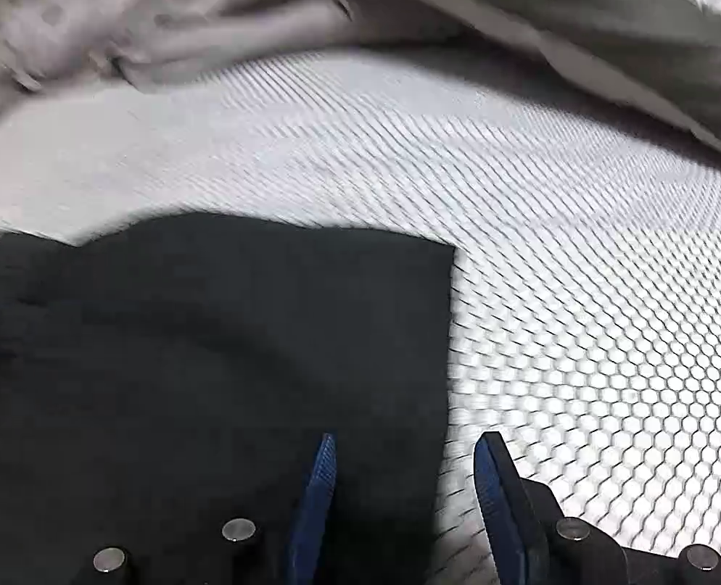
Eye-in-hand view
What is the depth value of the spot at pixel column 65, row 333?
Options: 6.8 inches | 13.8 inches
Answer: 6.8 inches
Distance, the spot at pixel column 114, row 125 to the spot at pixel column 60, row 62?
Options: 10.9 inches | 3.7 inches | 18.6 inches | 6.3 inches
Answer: 10.9 inches
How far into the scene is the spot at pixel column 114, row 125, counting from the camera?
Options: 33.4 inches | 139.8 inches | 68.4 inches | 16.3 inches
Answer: 16.3 inches
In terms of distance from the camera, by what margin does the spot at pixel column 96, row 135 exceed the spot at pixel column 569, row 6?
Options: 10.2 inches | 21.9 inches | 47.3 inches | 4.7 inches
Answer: 4.7 inches
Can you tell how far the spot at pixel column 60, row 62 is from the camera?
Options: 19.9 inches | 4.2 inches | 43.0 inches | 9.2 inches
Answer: 19.9 inches
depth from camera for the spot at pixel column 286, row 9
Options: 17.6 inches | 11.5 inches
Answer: 17.6 inches
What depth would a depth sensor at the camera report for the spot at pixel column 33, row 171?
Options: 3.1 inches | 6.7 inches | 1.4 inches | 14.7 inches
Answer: 14.7 inches
